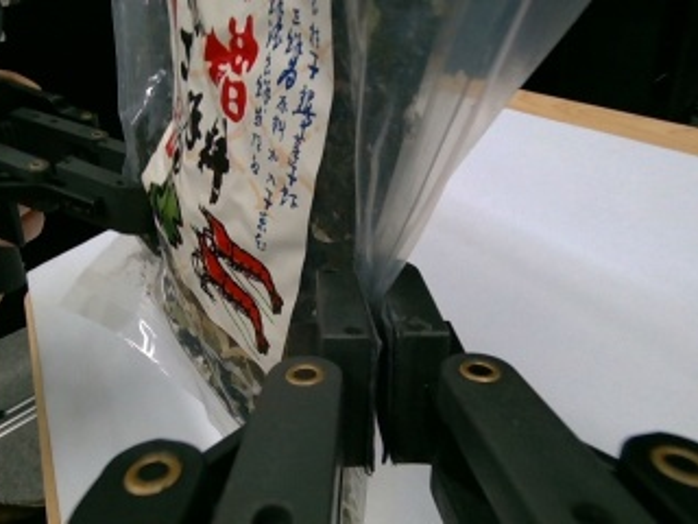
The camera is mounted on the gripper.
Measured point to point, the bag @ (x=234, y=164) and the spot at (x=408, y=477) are eighteen centimetres apart.
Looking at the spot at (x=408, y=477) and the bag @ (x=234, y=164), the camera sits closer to the bag @ (x=234, y=164).
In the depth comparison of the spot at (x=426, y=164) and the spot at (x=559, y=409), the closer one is the spot at (x=426, y=164).
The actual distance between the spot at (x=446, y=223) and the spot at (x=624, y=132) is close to twenty centimetres.
